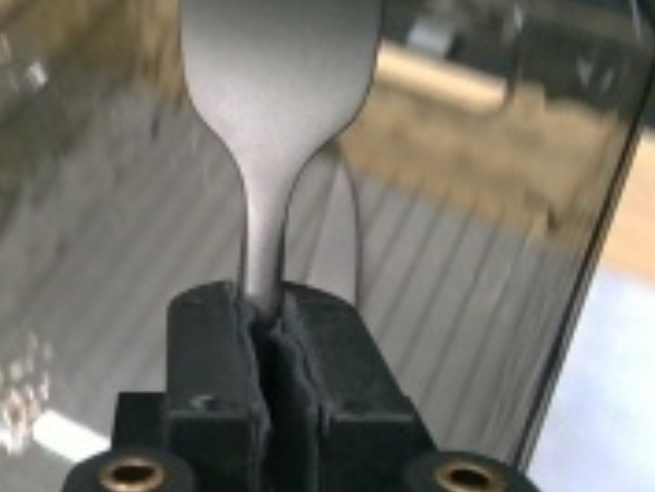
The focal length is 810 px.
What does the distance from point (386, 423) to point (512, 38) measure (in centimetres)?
21.5

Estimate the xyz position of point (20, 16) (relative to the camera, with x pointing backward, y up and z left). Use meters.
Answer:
(-0.238, 0.071, 0.094)

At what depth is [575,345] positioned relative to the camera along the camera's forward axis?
27.5 cm

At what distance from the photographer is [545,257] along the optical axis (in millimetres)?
295

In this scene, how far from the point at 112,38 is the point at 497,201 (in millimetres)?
150

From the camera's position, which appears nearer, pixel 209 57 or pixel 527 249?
pixel 209 57

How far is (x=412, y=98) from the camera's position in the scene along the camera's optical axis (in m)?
0.294

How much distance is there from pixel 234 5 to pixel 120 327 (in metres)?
0.189

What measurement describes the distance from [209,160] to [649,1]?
4.671ft

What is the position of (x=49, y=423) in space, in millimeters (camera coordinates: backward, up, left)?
(-232, -54, 84)

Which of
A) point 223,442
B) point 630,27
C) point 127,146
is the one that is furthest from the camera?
point 127,146

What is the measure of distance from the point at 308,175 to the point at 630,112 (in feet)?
0.353

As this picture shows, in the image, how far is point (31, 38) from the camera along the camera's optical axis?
0.802 ft

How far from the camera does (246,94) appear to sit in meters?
0.083

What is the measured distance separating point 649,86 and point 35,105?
18.4 centimetres

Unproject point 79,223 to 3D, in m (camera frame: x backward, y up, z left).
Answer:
(-0.274, 0.008, 0.087)

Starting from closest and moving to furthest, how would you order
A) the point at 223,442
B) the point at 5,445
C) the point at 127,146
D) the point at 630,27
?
1. the point at 223,442
2. the point at 5,445
3. the point at 630,27
4. the point at 127,146

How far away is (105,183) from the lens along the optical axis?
285 mm

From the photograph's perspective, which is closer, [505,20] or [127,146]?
[505,20]

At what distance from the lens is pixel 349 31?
0.277 feet

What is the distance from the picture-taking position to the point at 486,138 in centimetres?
29.4

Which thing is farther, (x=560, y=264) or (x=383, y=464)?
(x=560, y=264)

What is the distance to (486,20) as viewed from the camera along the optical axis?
0.874 feet
